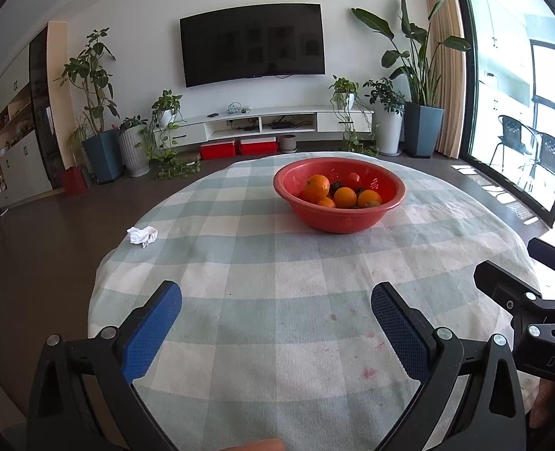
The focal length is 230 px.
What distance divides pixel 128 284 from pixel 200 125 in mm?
1922

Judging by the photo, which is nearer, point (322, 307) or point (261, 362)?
point (261, 362)

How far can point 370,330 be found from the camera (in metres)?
0.190

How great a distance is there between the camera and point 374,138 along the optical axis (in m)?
1.997

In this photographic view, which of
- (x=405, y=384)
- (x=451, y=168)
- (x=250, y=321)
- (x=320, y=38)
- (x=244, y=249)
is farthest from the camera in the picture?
(x=451, y=168)

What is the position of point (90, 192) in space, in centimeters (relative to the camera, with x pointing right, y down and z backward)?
(-200.9, -33.3, -186.5)

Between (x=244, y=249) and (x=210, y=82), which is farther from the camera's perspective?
(x=210, y=82)

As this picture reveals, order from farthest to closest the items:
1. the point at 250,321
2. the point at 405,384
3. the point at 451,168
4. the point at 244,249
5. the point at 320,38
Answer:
the point at 451,168
the point at 320,38
the point at 244,249
the point at 250,321
the point at 405,384

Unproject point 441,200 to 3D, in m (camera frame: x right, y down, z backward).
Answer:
(0.322, -0.046, -0.370)

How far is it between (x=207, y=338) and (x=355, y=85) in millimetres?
2176

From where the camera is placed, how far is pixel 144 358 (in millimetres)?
66

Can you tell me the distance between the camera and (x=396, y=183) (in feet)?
1.043

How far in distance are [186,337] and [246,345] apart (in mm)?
61

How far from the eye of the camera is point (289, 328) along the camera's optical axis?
203 mm

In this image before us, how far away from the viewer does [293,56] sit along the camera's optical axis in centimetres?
174.8

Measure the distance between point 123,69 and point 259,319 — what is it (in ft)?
8.998

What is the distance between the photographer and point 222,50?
5.473 ft

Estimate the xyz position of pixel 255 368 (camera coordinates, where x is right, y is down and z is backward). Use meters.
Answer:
(-0.018, 0.122, -0.170)

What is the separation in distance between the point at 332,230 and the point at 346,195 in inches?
3.03

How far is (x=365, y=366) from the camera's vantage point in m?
0.161

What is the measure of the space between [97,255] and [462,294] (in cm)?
156.7

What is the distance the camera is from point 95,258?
1.054 metres

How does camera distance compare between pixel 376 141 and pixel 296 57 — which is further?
pixel 376 141
